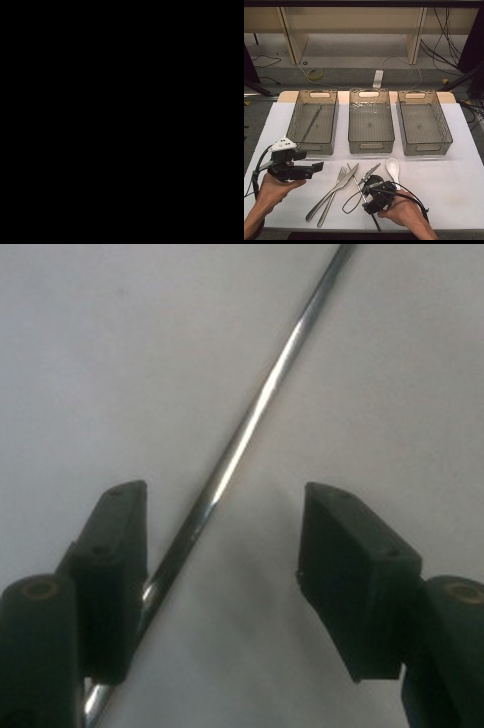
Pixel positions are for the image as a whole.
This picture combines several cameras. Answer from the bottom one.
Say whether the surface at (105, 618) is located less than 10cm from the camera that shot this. Yes.
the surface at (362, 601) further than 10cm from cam No.
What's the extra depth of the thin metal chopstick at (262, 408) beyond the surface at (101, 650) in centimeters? About 5.0cm.
